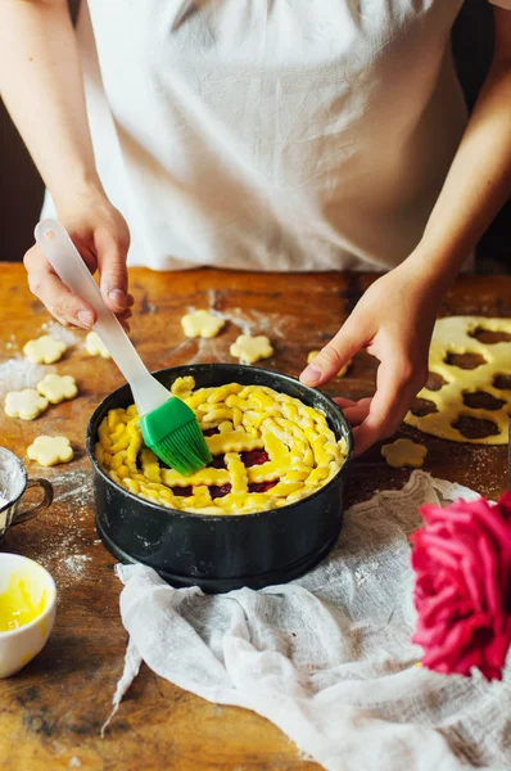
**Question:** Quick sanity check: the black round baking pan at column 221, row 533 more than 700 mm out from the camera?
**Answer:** Yes.

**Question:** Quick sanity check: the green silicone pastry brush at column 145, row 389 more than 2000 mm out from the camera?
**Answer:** No.

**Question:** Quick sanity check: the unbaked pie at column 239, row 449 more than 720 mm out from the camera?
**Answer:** Yes.

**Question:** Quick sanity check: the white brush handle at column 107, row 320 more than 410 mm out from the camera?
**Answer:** Yes.

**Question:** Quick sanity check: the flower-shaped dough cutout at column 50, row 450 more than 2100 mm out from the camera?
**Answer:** No.

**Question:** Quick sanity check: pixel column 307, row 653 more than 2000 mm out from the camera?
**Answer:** No.

